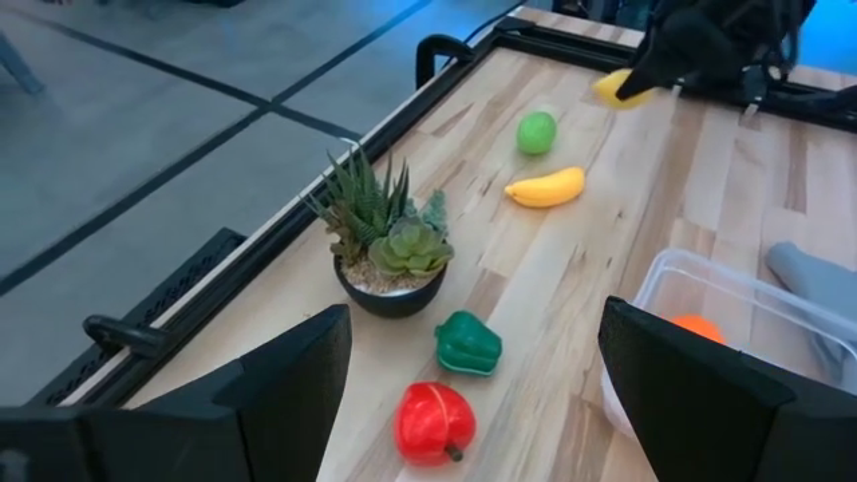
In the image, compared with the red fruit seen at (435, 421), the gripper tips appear higher.
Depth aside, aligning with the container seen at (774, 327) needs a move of 31.1 cm to the right and 15.4 cm down.
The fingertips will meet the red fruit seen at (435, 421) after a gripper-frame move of 0.8 cm to the left, 16.1 cm down and 14.3 cm forward.
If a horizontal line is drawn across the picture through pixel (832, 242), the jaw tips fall below it.
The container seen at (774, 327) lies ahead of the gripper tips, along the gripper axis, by 25.8 cm.
